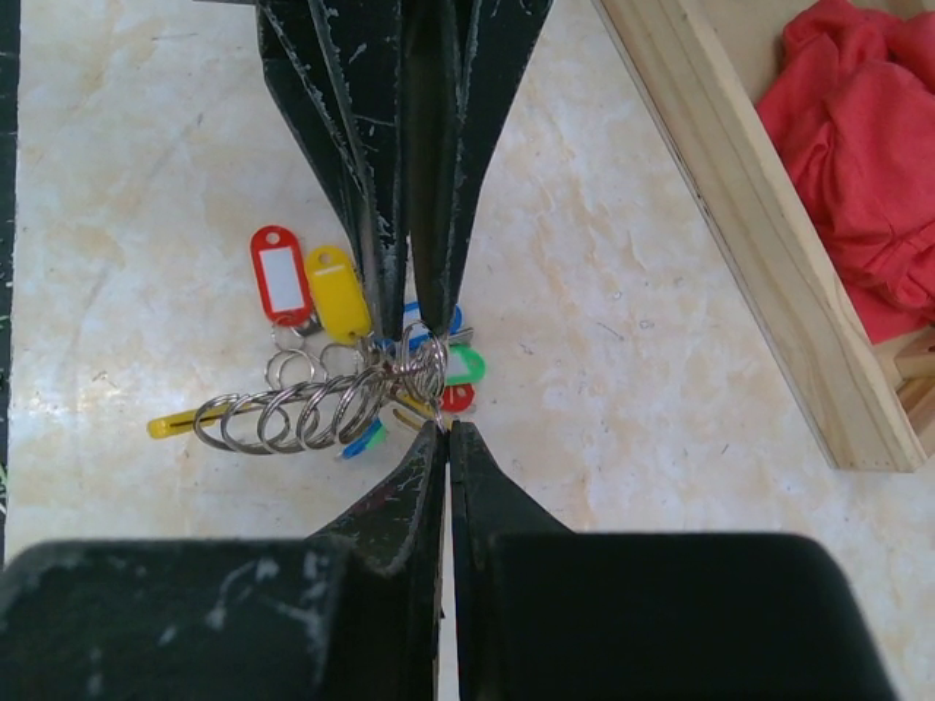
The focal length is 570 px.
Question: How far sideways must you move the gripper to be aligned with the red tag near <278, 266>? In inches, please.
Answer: 3.3 in to the left

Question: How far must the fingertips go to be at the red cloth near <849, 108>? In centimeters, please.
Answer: ~32.7 cm

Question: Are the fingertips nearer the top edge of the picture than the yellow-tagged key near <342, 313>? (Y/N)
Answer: N

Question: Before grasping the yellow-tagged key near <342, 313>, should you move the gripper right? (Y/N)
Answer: N

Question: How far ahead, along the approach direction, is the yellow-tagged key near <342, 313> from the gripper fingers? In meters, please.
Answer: ~0.106 m

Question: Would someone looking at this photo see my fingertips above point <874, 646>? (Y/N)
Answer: Y

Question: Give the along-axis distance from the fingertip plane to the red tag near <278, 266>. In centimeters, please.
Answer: ~12.3 cm

